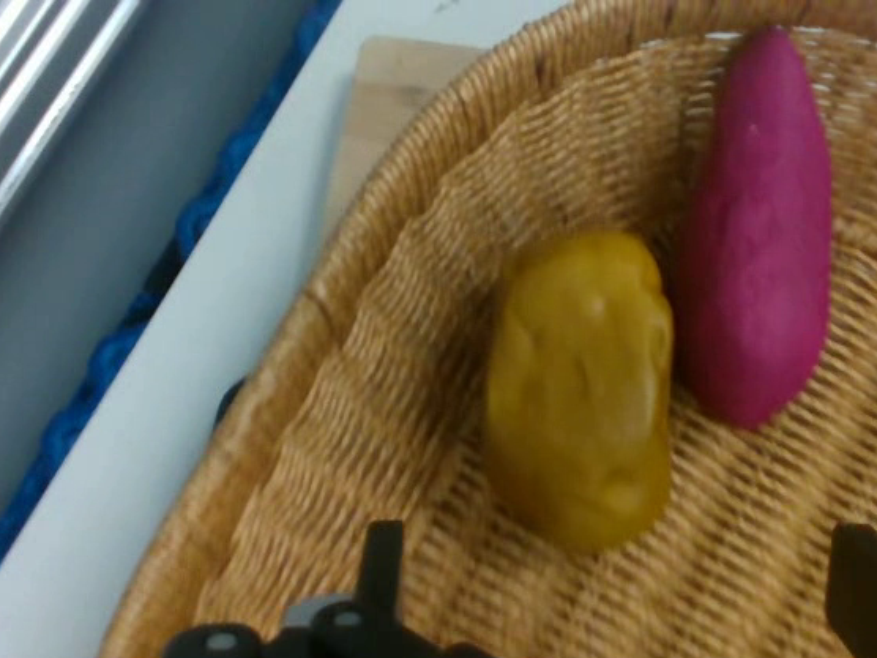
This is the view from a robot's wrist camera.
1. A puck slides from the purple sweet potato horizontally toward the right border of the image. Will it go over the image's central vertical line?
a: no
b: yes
a
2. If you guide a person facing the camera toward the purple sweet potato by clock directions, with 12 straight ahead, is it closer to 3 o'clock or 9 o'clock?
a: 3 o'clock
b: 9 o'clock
b
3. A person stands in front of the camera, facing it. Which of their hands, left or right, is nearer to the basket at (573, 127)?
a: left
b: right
a
